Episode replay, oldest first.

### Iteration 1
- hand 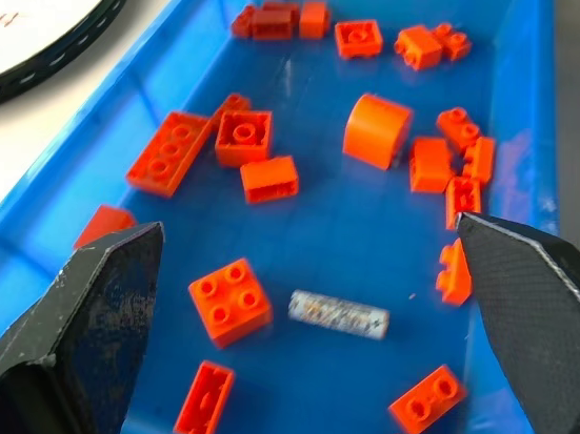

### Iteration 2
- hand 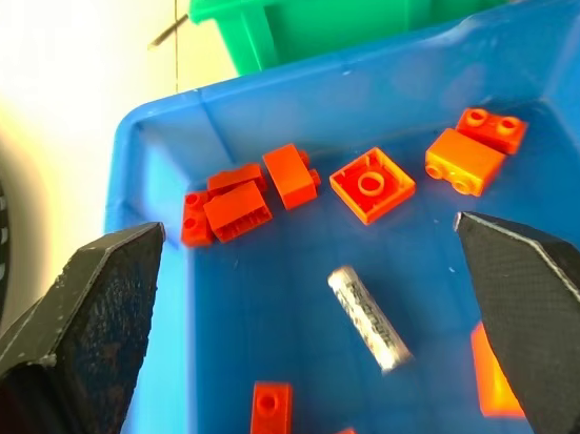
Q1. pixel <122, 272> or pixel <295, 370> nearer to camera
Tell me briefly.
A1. Pixel <122, 272> is nearer.

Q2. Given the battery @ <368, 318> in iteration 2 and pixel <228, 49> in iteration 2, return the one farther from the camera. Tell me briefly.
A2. Pixel <228, 49> in iteration 2 lies farther out.

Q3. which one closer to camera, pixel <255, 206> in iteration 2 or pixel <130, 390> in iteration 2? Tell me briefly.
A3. That's pixel <130, 390> in iteration 2.

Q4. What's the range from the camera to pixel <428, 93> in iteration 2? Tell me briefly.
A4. The depth is 204mm.

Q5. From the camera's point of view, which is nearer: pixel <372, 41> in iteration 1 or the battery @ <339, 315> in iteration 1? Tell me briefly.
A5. Looks like the battery @ <339, 315> in iteration 1.

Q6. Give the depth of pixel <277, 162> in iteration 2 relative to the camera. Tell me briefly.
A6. It's about 218mm away.

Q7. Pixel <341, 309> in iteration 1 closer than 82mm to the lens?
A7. nope

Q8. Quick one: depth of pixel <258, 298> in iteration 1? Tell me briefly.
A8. I'd estimate 191mm.

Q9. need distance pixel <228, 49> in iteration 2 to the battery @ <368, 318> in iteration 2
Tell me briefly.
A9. About 160mm, straight-line.

